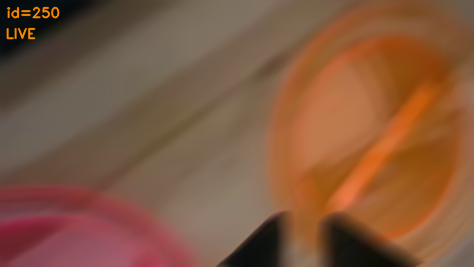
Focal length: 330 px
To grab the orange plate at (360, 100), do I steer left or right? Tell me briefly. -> Hmm, right.
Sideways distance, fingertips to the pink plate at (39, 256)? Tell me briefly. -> Should be 0.121 meters left.
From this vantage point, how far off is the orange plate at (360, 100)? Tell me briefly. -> It's roughly 0.191 meters from the lens.
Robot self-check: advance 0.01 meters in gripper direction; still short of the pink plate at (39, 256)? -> Yes.
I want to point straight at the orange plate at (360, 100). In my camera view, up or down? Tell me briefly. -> Up, in its own frame.
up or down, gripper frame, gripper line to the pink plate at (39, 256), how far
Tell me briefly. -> Moving 0.031 meters down aligns it.
